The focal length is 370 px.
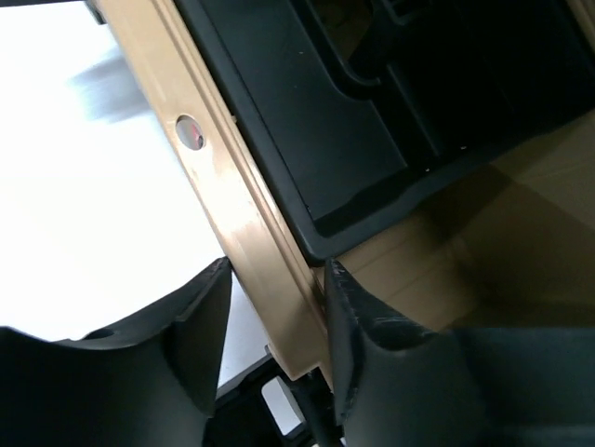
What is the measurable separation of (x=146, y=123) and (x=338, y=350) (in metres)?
0.270

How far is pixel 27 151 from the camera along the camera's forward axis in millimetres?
278

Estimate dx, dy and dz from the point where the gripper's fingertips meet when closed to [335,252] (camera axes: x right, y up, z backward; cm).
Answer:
(2.4, 0.6, -0.1)

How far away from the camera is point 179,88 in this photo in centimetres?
13.5

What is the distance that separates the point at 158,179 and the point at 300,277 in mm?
204

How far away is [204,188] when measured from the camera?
0.453 feet

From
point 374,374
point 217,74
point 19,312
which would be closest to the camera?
point 374,374

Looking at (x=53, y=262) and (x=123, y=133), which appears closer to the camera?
(x=53, y=262)

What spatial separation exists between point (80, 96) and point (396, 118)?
0.816 ft

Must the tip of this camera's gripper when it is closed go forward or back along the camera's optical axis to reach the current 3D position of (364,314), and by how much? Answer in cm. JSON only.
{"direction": "back", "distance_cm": 6.1}

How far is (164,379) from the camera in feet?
0.239

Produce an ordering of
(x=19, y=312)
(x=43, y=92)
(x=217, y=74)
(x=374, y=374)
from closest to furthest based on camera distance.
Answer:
(x=374, y=374) → (x=217, y=74) → (x=19, y=312) → (x=43, y=92)

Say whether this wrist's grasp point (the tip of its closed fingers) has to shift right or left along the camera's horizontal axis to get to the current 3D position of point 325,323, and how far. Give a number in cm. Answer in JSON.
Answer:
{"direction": "right", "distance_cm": 1.9}

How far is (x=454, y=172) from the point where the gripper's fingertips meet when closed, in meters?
0.098

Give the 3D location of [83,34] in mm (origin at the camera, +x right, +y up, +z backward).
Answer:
(-172, 159, -300)

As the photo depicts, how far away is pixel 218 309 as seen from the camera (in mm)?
122

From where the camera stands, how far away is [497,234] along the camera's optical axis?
0.250 m

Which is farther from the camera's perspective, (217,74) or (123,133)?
(123,133)

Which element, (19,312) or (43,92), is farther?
(43,92)

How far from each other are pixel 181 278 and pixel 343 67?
0.197m

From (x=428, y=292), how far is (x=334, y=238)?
0.150 m

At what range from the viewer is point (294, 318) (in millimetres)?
141

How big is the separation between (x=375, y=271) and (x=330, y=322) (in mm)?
142

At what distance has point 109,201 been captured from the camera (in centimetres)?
28.8

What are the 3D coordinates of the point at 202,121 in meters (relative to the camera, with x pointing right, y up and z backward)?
(-0.033, 0.039, -0.136)

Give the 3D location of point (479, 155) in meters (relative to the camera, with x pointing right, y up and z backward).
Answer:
(0.094, 0.035, -0.181)

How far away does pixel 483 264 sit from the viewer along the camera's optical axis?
270 millimetres
